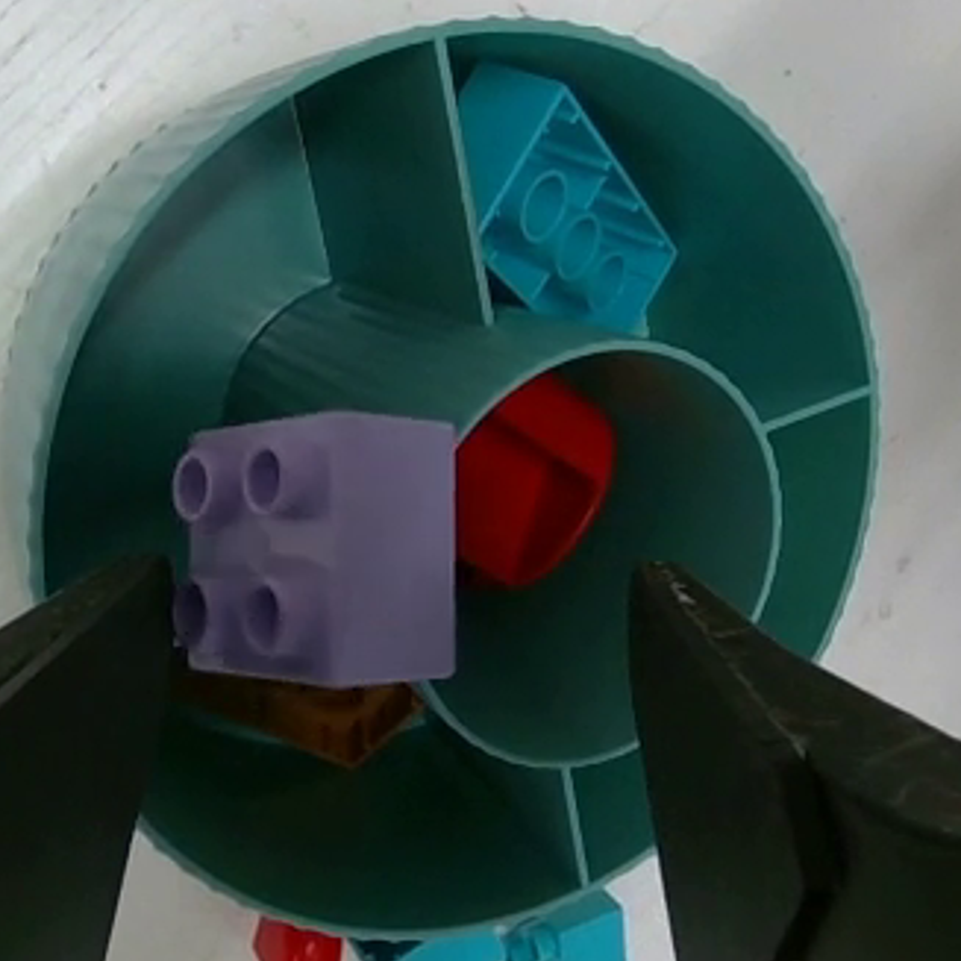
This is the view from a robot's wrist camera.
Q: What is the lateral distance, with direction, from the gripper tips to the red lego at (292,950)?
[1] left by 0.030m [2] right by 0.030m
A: [1] left by 0.030m
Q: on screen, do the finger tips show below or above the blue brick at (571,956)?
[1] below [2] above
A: [2] above
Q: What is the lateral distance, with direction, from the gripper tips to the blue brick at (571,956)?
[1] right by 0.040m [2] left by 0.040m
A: [1] right by 0.040m
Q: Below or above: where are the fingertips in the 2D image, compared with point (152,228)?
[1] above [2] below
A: [2] below
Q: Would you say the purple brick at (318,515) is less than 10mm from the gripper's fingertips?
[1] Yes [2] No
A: [2] No
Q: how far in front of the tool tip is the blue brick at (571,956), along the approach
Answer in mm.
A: 6mm
